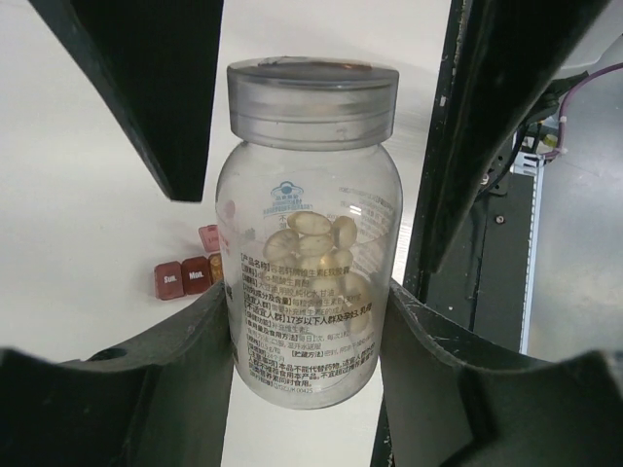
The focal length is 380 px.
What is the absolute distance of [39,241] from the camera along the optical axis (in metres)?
0.43

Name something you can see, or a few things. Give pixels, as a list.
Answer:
- clear plastic bottle [277, 293]

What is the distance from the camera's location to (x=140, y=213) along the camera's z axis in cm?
44.2

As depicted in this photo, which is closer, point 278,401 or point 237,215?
point 237,215

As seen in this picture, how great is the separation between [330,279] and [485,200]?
17.18 inches

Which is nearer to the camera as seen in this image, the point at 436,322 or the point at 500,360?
the point at 500,360

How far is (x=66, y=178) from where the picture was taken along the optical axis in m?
0.44

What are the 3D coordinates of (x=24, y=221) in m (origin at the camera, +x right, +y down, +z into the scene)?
(-0.331, -0.017, 0.430)

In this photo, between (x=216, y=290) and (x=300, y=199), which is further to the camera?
(x=216, y=290)

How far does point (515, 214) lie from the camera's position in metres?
0.47

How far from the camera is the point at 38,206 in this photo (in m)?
0.43

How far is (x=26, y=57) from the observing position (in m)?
0.47

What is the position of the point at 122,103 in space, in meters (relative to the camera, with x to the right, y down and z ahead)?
(-0.048, -0.033, 0.095)

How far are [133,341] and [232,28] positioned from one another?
52.0 cm

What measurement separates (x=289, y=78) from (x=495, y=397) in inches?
2.59

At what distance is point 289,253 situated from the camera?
9.1 centimetres

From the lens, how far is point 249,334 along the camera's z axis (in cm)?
10.9

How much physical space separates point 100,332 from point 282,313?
0.39 metres
